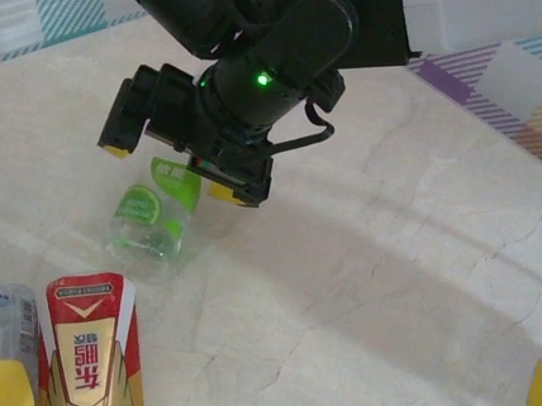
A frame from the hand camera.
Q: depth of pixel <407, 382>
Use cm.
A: 41.4cm.
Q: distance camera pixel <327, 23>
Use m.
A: 0.239m.
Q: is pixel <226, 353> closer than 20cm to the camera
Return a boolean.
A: False
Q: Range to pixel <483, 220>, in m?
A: 0.547m.
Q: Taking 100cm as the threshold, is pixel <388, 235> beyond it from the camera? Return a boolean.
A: False
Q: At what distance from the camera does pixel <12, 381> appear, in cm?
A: 8.8cm.
